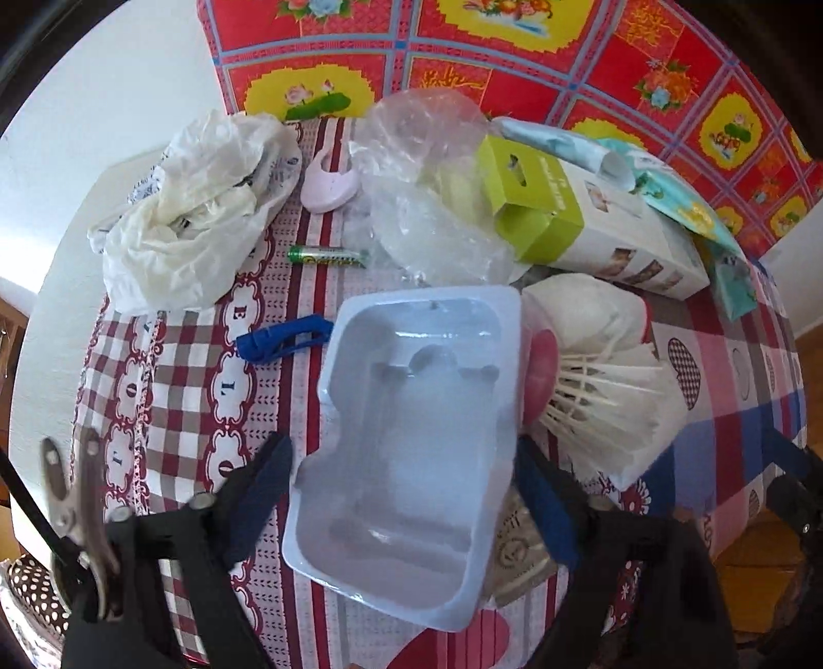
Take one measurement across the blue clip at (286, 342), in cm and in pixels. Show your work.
Real size ≈ 1.6 cm
Endpoints: (280, 322), (290, 354)
Size in the image = √((290 − 280)² + (354 − 322)²) = 34 px
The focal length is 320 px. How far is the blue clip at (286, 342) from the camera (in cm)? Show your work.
Distance from the camera = focal length × real size / size in the image = 320 × 1.6 / 34 = 15.1 cm
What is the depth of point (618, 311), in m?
0.132
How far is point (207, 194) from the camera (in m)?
0.137
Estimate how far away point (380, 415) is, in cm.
13.3
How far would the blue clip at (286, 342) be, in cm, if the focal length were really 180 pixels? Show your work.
Distance from the camera = focal length × real size / size in the image = 180 × 1.6 / 34 = 8.5 cm
